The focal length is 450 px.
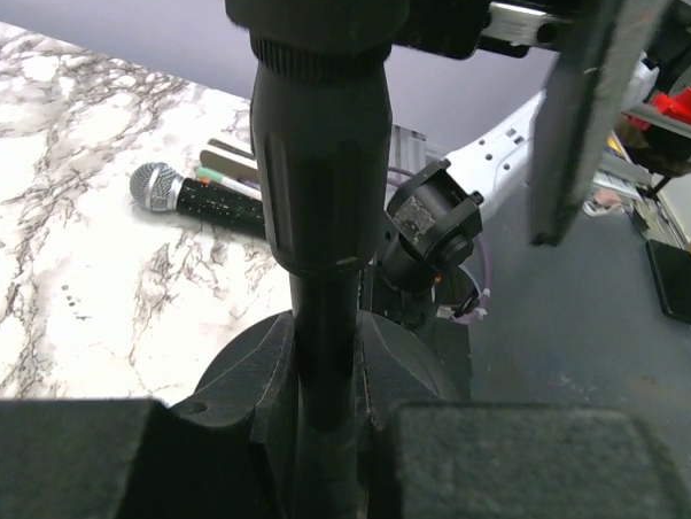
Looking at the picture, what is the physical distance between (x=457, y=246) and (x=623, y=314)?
14.35 inches

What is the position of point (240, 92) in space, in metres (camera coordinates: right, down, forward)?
(-0.156, -0.248, 0.671)

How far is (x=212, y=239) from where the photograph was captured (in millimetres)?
484

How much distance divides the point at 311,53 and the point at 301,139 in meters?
0.013

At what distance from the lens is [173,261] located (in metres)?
0.452

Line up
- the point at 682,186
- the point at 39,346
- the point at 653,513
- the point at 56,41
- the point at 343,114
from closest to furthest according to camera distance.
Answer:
the point at 653,513, the point at 343,114, the point at 39,346, the point at 56,41, the point at 682,186

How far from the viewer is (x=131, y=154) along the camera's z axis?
524mm

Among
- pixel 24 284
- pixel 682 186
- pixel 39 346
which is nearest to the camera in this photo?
pixel 39 346

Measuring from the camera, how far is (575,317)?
1.911 ft

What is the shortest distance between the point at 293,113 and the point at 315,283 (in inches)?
1.55

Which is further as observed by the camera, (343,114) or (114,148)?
(114,148)

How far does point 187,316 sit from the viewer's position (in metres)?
0.420

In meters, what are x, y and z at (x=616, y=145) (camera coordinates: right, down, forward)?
(0.595, -0.250, 0.975)

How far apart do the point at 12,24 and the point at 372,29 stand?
75.2cm

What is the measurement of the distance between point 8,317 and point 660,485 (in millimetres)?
454

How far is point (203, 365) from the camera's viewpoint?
0.395m

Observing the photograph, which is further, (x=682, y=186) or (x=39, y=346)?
(x=682, y=186)

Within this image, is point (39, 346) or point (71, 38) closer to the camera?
point (39, 346)

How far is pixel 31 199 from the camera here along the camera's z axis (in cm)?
44.5

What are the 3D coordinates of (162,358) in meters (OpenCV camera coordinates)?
(-0.158, 0.086, 0.388)

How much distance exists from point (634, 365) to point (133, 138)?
0.682 m

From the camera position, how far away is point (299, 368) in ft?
0.318

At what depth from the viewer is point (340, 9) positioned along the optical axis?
0.202 ft
